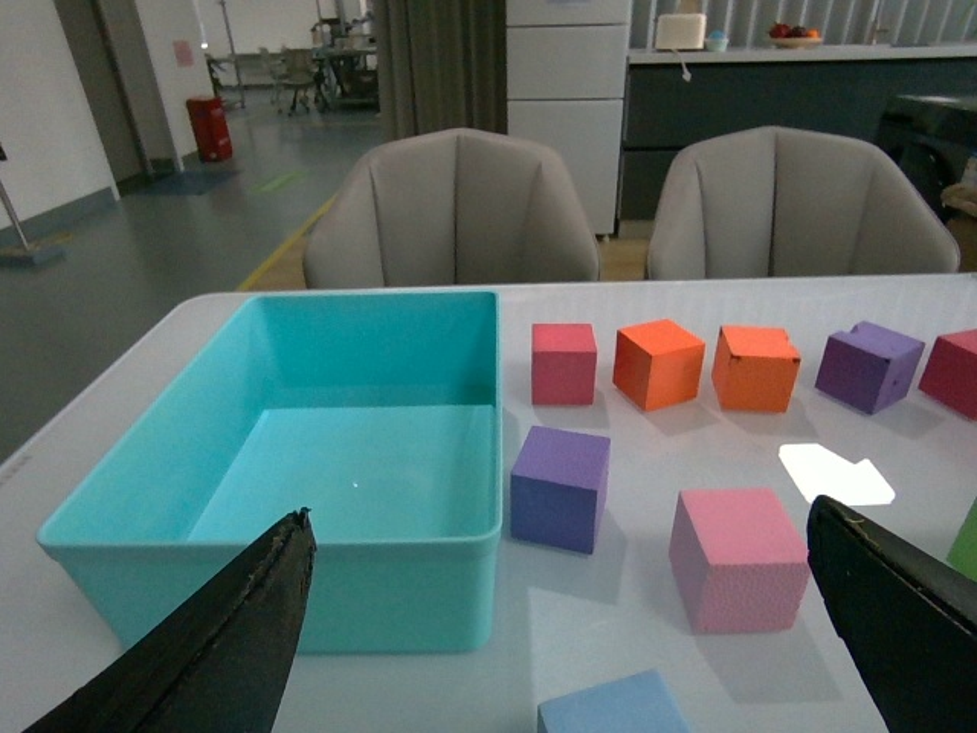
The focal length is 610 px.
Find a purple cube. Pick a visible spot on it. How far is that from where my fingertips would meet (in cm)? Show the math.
Where the fingertips would meet: pixel (541, 504), depth ~ 10.2 cm
Purple cube: pixel (559, 486), depth ~ 38.8 cm
Forward = object depth - fingertip depth = 38.8 - 10.2 = 28.6 cm
Right of the fingertips ~ 3.6 cm
Down from the fingertips ~ 4.9 cm
Total distance = sqrt(forward**2 + right**2 + down**2) = sqrt(28.6**2 + 3.6**2 + 4.9**2) = 29.2 cm
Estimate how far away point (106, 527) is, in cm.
34.4
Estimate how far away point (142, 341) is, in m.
0.719
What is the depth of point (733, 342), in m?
0.550
